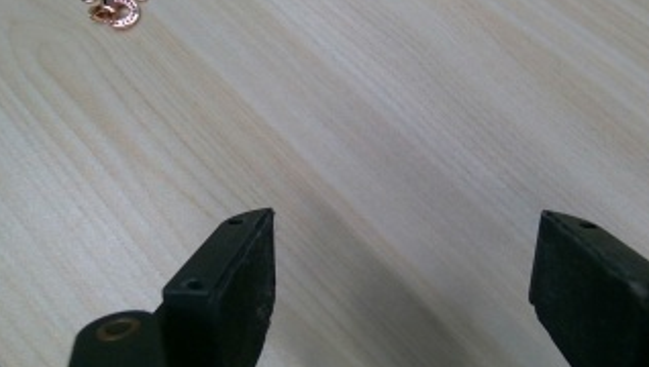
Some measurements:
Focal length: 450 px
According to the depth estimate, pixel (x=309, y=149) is 14.1 cm from the camera.
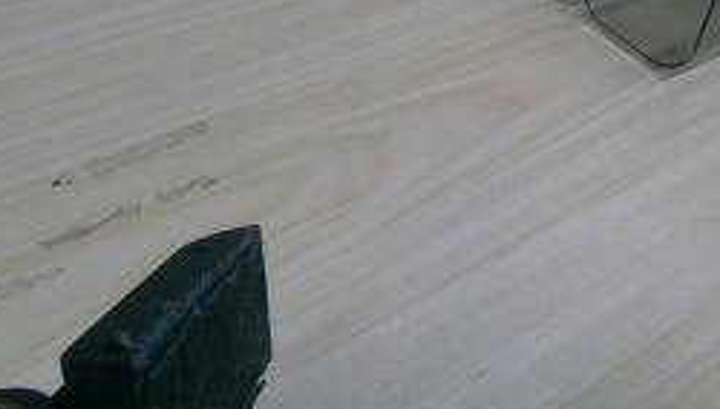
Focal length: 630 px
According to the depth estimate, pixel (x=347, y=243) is 19.2 cm from the camera.
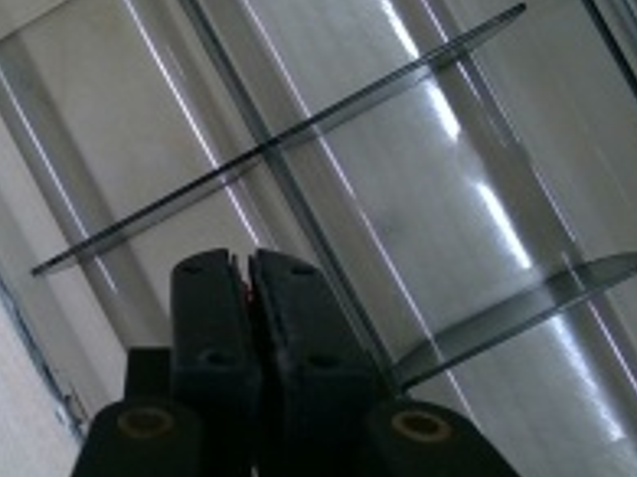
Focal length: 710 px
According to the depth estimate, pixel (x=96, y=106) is 17.4 cm from the camera.
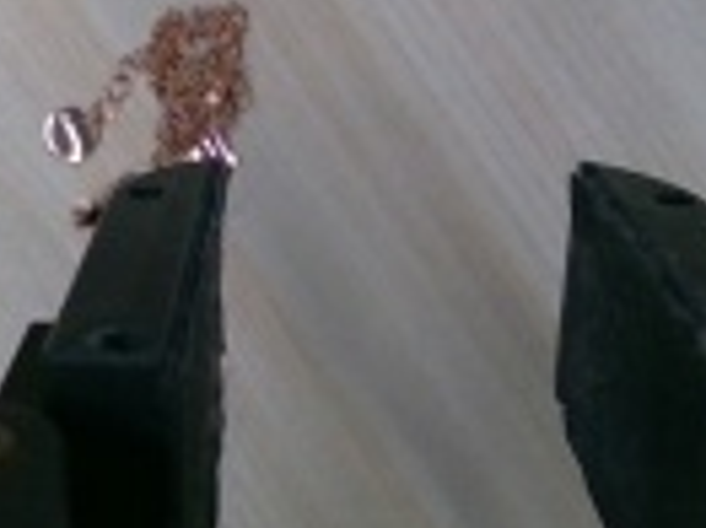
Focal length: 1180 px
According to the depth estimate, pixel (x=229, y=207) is 15.4 cm from the camera.
